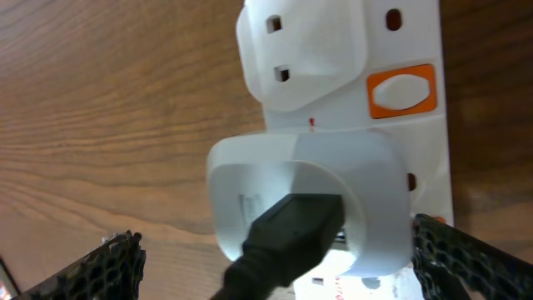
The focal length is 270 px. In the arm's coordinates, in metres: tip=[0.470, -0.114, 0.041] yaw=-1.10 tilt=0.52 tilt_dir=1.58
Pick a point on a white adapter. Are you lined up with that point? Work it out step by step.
White adapter: at (341, 57)
Going straight down, the gripper lands at: (310, 197)
Offset right in the image ~ 0.019 m
Offset up in the image ~ 0.066 m
Image right, in the arm's axes = (cos(yaw), sin(yaw)) = (cos(-1.10), sin(-1.10)) = (0.454, -0.891)
Image up, in the arm's axes = (-sin(yaw), cos(yaw)) = (0.891, 0.454)
Move = offset right * image right + offset up * image up = 0.019 * (0.454, -0.891) + 0.066 * (0.891, 0.454) = (0.067, 0.013) m
Target = tip + move = (0.470, -0.114) + (0.067, 0.013) = (0.537, -0.101) m
Length of the move = sqrt(0.067**2 + 0.013**2) = 0.068 m
Lined up (within 0.02 m)? 0.068 >= 0.02, so no
